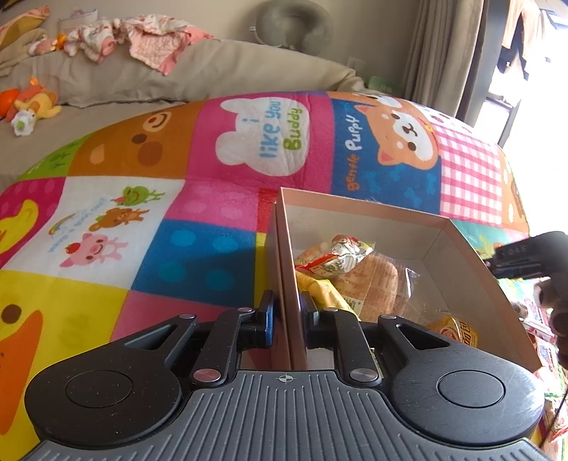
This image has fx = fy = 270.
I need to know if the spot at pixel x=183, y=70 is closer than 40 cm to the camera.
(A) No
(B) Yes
A
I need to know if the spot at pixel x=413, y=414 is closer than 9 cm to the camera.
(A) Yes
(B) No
A
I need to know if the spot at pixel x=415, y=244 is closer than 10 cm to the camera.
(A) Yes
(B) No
B
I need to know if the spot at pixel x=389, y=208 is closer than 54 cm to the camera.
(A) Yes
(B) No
A
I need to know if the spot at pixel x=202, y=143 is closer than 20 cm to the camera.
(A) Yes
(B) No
B
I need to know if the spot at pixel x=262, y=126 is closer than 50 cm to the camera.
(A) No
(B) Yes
B
